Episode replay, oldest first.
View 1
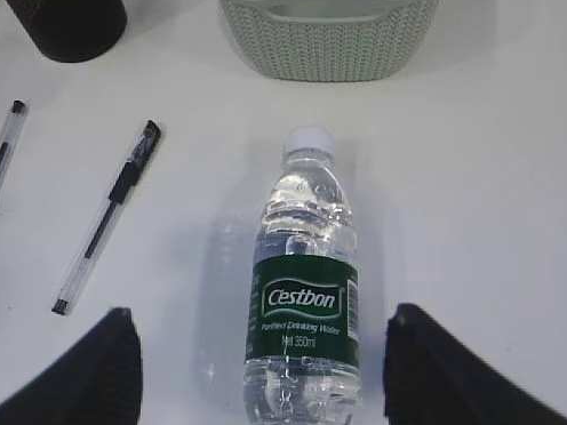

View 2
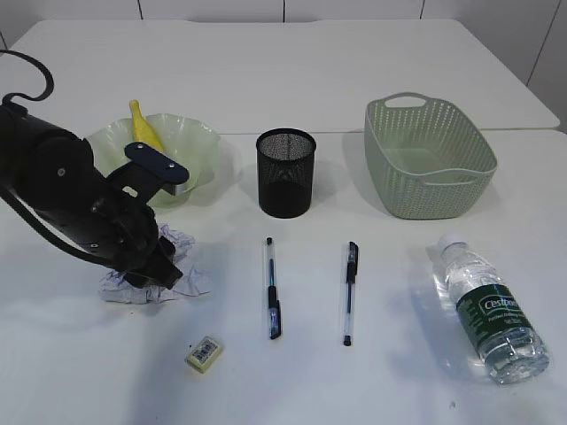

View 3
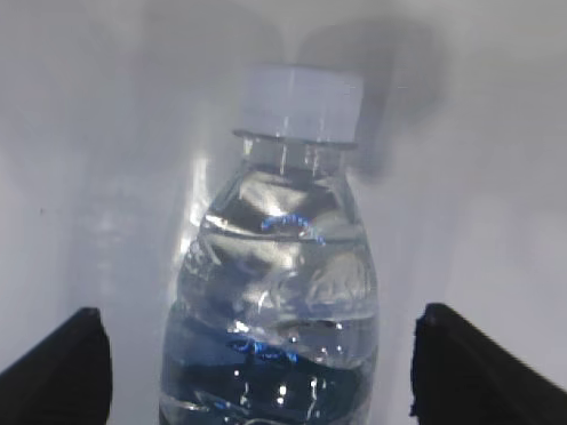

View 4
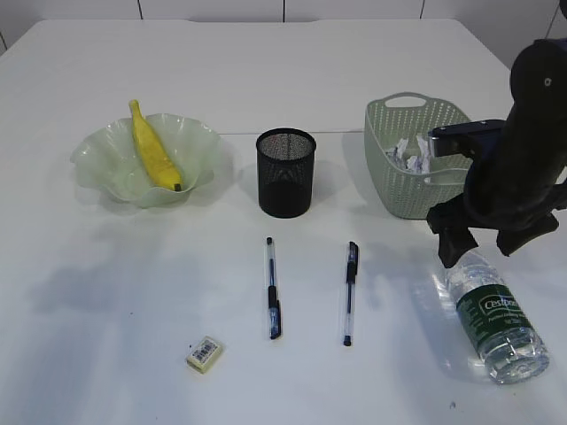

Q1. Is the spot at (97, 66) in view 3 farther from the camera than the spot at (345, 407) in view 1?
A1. No.

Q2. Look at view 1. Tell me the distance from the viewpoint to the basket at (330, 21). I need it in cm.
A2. 34.3 cm.

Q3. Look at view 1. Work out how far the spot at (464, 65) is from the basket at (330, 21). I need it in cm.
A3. 12.5 cm.

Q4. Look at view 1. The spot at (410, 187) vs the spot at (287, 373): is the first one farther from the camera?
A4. Yes.

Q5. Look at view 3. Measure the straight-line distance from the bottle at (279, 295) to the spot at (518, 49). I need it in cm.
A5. 10.9 cm.

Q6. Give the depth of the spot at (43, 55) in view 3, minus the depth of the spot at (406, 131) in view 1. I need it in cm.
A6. -22.8 cm.

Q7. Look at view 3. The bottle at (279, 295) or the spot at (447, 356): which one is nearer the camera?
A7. The spot at (447, 356).

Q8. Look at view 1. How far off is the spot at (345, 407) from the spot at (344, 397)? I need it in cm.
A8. 0.5 cm.

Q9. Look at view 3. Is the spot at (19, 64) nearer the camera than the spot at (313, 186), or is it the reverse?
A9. The spot at (313, 186).

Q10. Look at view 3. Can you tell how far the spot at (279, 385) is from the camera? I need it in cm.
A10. 13.9 cm.

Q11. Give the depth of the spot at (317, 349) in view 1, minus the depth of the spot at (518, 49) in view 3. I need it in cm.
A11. 10.1 cm.

